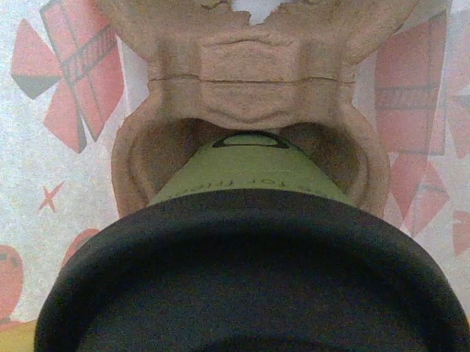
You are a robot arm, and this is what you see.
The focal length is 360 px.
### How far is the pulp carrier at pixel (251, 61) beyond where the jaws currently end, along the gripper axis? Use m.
0.047 m

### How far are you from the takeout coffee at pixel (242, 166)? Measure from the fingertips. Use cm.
4.2 cm

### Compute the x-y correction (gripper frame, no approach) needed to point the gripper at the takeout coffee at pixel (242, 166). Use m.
left: 0.002 m and up: 0.041 m

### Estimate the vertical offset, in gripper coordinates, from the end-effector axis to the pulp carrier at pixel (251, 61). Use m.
up: 0.061 m

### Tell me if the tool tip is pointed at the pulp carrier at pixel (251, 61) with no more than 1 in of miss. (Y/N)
N

